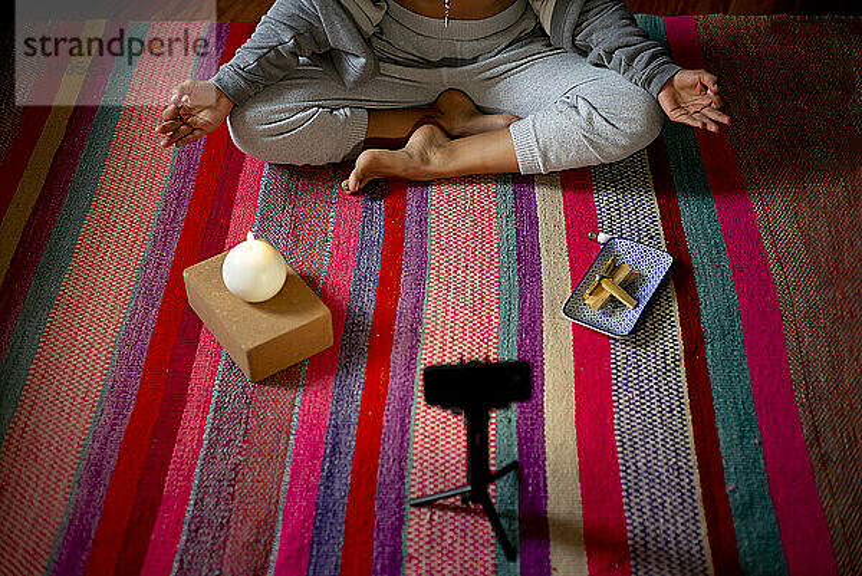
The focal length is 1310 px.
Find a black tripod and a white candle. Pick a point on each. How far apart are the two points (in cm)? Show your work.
Black tripod: pixel (476, 411), depth ≈ 162.8 cm
White candle: pixel (253, 270), depth ≈ 186.3 cm
Offset across the image ≈ 35.5 cm
Depth offset = 186.3 - 162.8 = 23.5 cm
Straight-line distance = √(offset across the image² + depth offset²) = √(35.5² + 23.5²) = 42.6 cm
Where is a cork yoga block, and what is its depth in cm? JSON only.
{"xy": [259, 321], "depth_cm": 188.3}
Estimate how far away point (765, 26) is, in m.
2.541
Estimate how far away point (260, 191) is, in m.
2.177
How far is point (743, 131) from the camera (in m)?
2.297
